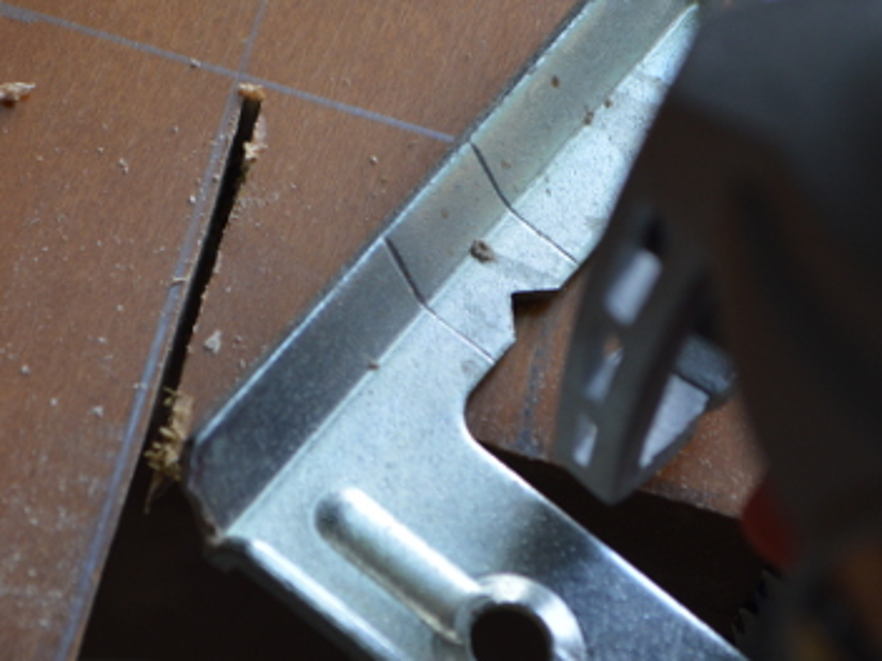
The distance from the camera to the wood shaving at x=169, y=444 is 0.16 m.
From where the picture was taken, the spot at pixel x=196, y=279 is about 0.17 m away.
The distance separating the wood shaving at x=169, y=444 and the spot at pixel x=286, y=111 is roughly 0.03 m.
